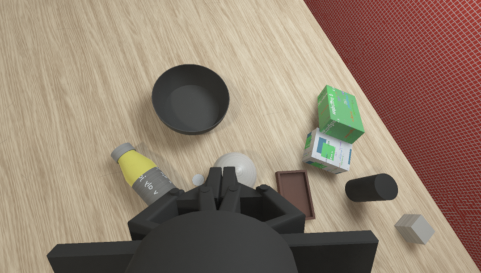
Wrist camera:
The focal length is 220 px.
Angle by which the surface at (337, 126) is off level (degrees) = 68 deg
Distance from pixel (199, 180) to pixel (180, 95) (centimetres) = 14.5 centimeters
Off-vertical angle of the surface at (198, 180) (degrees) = 90 deg
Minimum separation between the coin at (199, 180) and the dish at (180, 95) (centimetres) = 6.0 centimeters
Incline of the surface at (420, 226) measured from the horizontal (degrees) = 0 deg
